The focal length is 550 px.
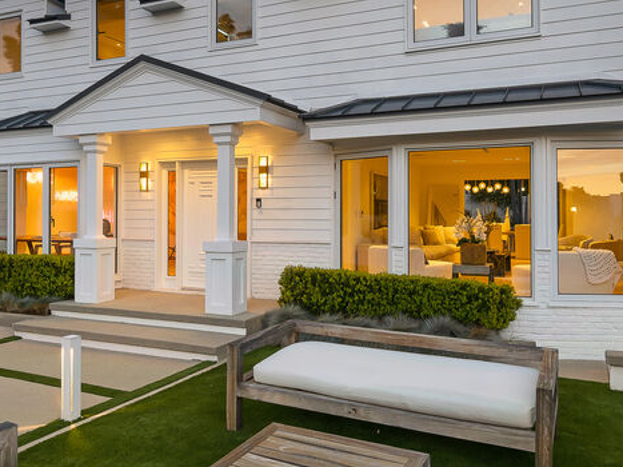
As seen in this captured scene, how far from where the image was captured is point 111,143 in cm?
924

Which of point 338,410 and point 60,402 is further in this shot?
point 60,402

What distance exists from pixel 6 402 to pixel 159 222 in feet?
16.0

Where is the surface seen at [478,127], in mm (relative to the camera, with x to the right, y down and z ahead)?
(2088, -1388, 7042)

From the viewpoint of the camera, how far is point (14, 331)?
808cm

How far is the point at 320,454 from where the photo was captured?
11.3 ft

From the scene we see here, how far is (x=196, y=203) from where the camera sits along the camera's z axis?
957 centimetres

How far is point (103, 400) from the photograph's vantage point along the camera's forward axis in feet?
17.6

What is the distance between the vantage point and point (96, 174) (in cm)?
875

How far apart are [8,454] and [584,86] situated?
282 inches

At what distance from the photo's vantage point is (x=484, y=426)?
375cm

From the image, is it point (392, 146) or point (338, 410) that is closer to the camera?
point (338, 410)

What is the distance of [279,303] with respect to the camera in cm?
839

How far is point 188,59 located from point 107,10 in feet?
7.44

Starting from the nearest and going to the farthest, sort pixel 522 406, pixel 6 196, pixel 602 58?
pixel 522 406 → pixel 602 58 → pixel 6 196

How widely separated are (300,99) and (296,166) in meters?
1.08

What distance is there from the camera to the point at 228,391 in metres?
4.54

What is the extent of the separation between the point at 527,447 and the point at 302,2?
7.30m

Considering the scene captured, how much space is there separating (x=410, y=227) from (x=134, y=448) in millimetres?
5522

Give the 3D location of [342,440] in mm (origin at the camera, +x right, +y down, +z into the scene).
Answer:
(171, 1286, 3582)

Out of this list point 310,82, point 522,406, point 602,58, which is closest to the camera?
point 522,406

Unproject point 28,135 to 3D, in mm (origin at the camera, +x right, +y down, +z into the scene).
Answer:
(-5366, -1877, 9859)

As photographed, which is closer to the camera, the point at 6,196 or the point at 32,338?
the point at 32,338
